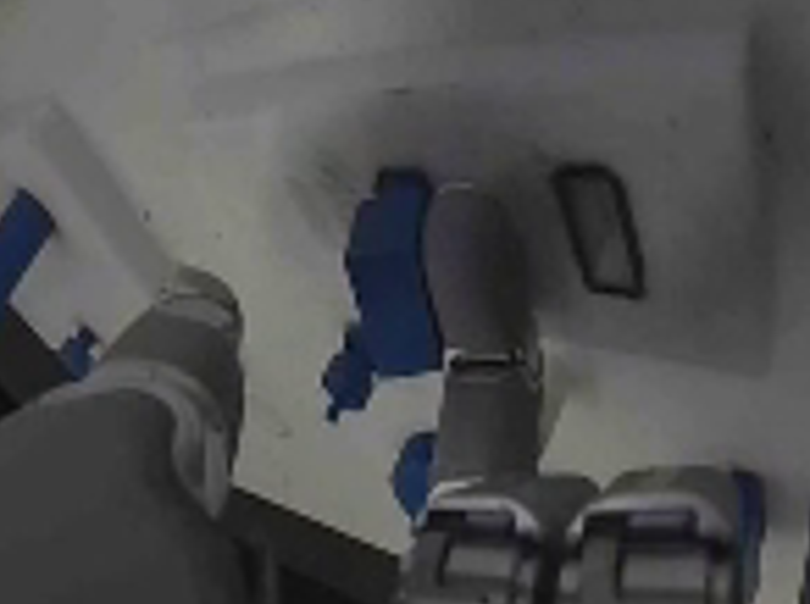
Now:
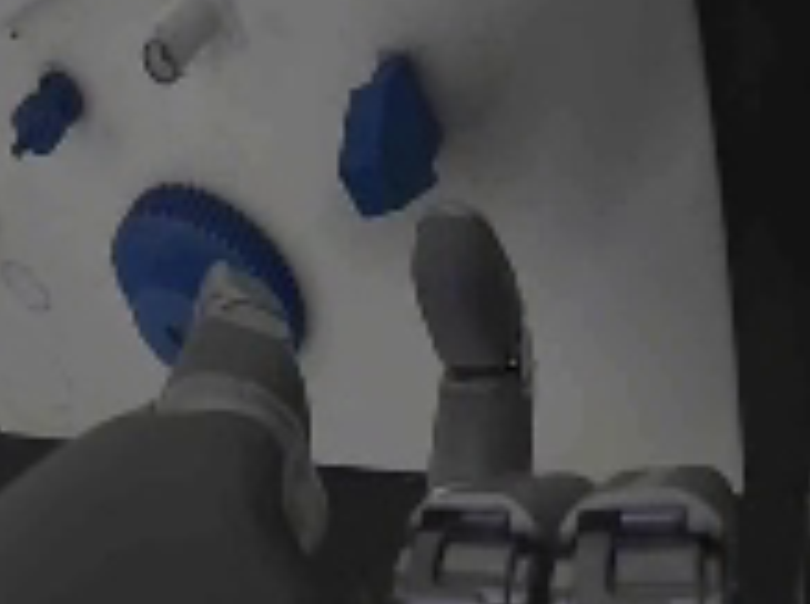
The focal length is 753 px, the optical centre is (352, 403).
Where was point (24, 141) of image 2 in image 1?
[339, 406]
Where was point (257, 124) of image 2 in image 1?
[587, 448]
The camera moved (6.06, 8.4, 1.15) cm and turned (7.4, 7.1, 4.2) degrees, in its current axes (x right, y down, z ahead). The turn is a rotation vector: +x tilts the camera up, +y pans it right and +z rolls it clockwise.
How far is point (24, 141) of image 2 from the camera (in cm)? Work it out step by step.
In image 1: (339, 406)
Lens distortion: too large to triangulate
Estimated depth: about 18.7 cm
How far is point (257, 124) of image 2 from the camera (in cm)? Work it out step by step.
In image 1: (587, 448)
Lens distortion: too large to triangulate
Estimated depth: about 17.7 cm
